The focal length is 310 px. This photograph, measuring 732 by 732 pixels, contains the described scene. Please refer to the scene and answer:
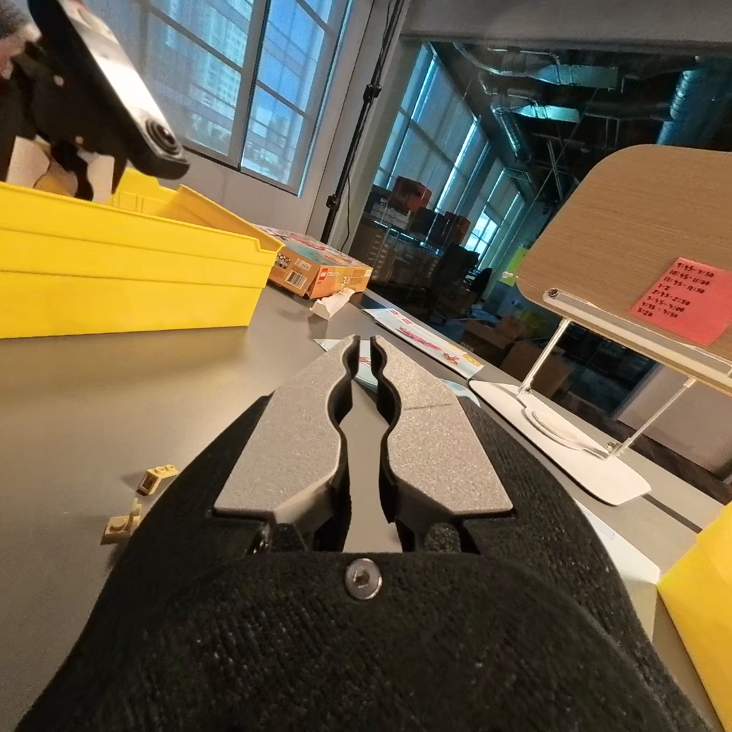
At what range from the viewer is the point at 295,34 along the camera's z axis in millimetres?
2663

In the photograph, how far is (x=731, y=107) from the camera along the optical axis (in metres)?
2.699

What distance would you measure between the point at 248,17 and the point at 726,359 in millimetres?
3635

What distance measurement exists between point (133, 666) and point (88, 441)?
17.5cm

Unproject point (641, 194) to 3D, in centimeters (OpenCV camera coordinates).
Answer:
(35.0, -21.8, 39.1)

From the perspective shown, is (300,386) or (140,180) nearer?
(300,386)

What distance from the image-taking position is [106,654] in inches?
1.79

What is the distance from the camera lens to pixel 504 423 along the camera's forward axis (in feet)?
1.331

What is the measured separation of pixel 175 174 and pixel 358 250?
389.9cm

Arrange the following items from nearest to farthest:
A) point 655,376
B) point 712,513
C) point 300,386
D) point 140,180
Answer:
point 300,386 < point 140,180 < point 712,513 < point 655,376

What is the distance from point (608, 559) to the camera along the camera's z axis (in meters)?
0.056

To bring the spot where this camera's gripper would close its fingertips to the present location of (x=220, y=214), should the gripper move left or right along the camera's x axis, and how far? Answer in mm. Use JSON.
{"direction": "left", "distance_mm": 173}

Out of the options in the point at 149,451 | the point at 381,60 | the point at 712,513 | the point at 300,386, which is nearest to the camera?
the point at 300,386

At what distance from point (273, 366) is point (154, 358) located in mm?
98

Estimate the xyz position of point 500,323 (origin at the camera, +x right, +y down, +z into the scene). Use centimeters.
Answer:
(134.9, -42.2, 307.3)

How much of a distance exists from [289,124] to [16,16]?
3.535 m

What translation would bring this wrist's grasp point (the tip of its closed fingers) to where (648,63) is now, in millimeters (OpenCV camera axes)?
(2270, -2419, 2316)

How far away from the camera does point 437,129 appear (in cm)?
444.7

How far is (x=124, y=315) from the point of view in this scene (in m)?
0.250

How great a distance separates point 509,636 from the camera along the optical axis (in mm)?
44

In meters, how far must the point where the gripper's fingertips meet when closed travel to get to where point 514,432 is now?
0.318

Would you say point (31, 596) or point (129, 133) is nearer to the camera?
point (31, 596)

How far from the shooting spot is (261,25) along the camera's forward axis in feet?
8.078

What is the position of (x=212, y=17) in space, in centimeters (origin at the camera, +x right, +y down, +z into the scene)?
(-112.2, -254.7, 224.6)

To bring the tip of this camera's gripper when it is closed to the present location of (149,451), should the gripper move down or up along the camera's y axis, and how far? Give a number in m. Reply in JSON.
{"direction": "down", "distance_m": 0.063}

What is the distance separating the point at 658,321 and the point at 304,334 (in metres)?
0.419
